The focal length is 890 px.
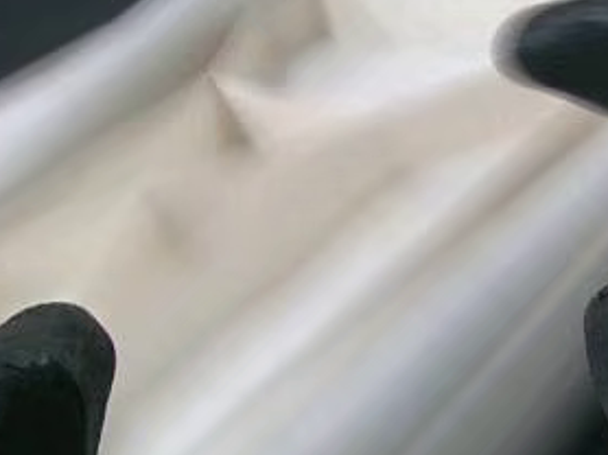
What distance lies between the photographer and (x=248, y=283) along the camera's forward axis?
1.080ft

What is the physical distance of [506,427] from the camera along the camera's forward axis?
0.703 feet

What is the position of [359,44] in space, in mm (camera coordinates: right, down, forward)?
(30, -99, 486)

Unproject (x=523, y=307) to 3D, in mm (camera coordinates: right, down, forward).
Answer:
(58, 21, 239)

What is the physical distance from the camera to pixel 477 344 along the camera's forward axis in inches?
8.97

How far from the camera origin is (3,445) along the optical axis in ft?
0.235

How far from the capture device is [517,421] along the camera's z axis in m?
0.216

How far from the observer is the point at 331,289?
0.318m

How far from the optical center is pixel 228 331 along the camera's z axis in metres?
0.312

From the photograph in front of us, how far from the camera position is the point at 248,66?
0.464 metres

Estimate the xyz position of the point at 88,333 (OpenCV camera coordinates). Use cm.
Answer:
(-2.3, 1.2, 9.8)

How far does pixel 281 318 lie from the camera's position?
314mm
